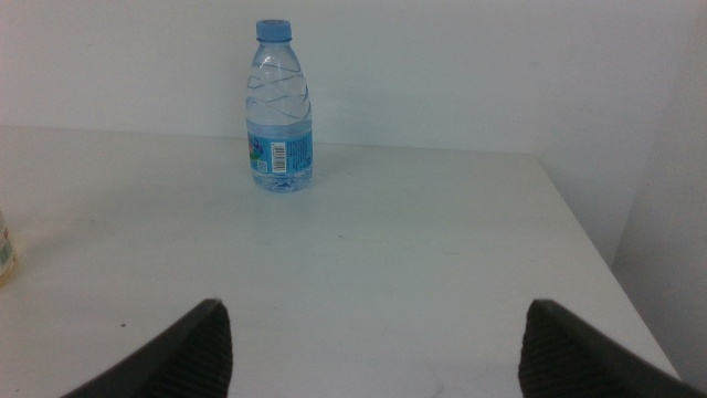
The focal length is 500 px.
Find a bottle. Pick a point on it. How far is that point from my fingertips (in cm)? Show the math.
Where the fingertips would meet: pixel (381, 332), depth ≈ 11.9 cm
Bottle: pixel (278, 108), depth ≈ 48.3 cm
Forward = object depth - fingertip depth = 48.3 - 11.9 = 36.4 cm
Right of the fingertips ≈ -7.8 cm
Down from the fingertips ≈ -11.8 cm
Distance = √(forward² + right² + down²) = √(36.4² + (-7.8)² + (-11.8)²) = 39.1 cm
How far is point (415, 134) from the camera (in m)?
0.65
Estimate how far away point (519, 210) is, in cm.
51.4
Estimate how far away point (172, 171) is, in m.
0.56
